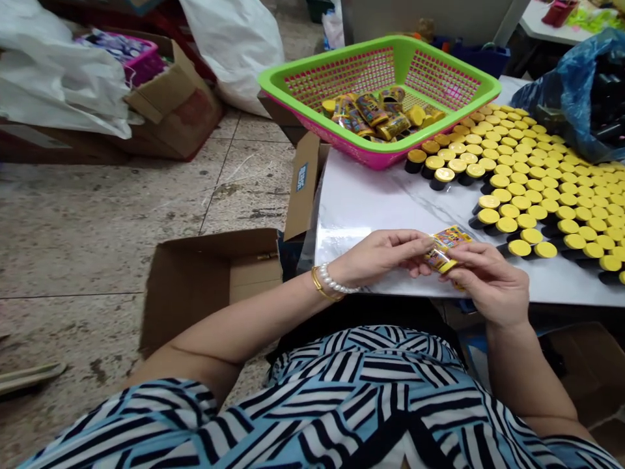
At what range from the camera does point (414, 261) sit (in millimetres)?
239

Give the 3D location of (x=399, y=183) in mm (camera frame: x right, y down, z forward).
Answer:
(143, -119, 341)

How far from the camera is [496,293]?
0.167 metres

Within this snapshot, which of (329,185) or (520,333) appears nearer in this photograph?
(520,333)

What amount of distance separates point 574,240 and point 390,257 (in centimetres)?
30.5

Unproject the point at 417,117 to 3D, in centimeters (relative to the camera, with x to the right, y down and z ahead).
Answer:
(17.0, -26.9, 32.2)

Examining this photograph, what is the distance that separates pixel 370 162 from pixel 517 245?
0.957 feet

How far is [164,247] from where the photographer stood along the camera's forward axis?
906 mm

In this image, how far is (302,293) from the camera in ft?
0.835

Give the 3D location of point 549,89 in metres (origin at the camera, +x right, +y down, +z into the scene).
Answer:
(0.427, -0.373, 0.260)

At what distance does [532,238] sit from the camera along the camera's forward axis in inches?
8.53

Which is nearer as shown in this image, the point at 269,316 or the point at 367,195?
the point at 269,316

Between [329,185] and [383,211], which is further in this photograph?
[329,185]

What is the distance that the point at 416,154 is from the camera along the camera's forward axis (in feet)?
1.000

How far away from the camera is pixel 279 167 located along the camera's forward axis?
4.306 ft

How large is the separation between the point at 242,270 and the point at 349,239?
2.947 ft

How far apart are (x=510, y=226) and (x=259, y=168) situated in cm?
132.1

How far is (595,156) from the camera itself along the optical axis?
0.218 m

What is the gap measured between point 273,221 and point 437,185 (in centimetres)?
96.1

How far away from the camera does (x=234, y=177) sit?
1364 mm

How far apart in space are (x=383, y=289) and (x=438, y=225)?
156mm
